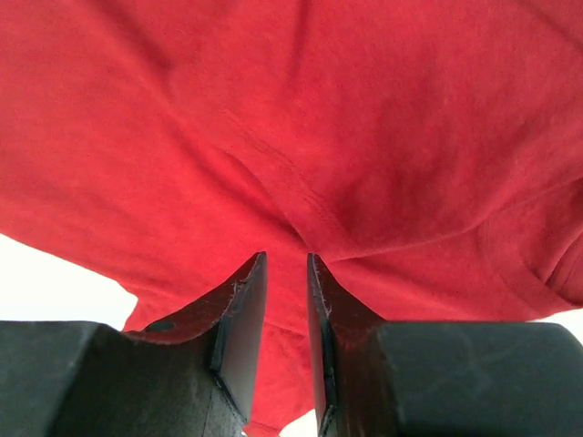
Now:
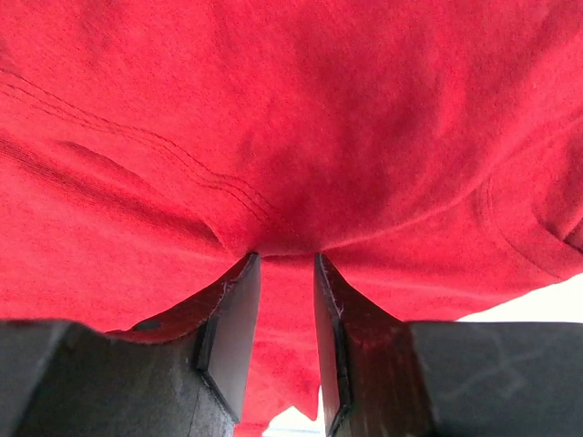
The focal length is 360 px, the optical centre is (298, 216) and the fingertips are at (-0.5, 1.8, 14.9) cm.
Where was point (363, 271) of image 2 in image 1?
[391, 282]
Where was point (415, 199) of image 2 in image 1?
[436, 226]
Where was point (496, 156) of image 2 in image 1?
[494, 204]
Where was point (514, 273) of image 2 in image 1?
[505, 305]
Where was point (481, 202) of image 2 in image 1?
[482, 240]
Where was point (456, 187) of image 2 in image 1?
[465, 222]
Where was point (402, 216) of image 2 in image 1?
[426, 236]
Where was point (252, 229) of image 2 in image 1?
[320, 231]
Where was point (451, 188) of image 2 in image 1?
[461, 222]
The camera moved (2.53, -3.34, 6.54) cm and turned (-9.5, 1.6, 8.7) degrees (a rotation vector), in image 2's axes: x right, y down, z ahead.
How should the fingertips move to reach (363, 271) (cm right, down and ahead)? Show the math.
Match in image 1: (391, 282)
Lens distortion: small
With the camera's turn undone = (391, 282) rotated by (9.5, -1.6, -8.7) degrees = (383, 208)
Shift in y = 208 - 271 = -63 px
Pixels from centre = 208 - 216 = -8 px
Depth = (focal length * move down - pixels from centre * move ahead) / shift = (360 * (-3.34) - (-8) * 6.54) / (-63) = (-1202.4 - (-52.32)) / (-63) = -1150.08 / (-63) = 18.3 cm
Right of the camera = (x - centre x) * depth / focal length = (363 - 298) * 18.3 / 360 = 3.3 cm
Down from the camera = (y - centre y) * depth / focal length = (271 - 216) * 18.3 / 360 = 2.8 cm
Offset = (right, down, depth) - fingertips = (3.3, 2.8, 18.3) - (-0.5, 1.8, 14.9) = (3.8, 1.0, 3.4) cm
Between the fingers? no
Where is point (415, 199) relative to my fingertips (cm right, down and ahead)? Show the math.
Match in image 1: (436, 226)
Lens distortion: small
With the camera's turn undone = (436, 226) rotated by (9.5, -1.6, -8.7) degrees = (422, 146)
Shift in y = 146 - 199 = -53 px
Pixels from centre = 146 - 216 = -70 px
Depth = (focal length * move down - pixels from centre * move ahead) / shift = (360 * (-3.34) - (-70) * 6.54) / (-53) = (-1202.4 - (-457.8)) / (-53) = -744.6 / (-53) = 14.0 cm
Right of the camera = (x - centre x) * depth / focal length = (415 - 298) * 14.0 / 360 = 4.5 cm
Down from the camera = (y - centre y) * depth / focal length = (199 - 216) * 14.0 / 360 = -0.7 cm
Offset = (right, down, depth) - fingertips = (4.5, -0.7, 14.0) - (-0.5, 1.8, 14.9) = (5.0, -2.5, -0.9) cm
Between the fingers? no
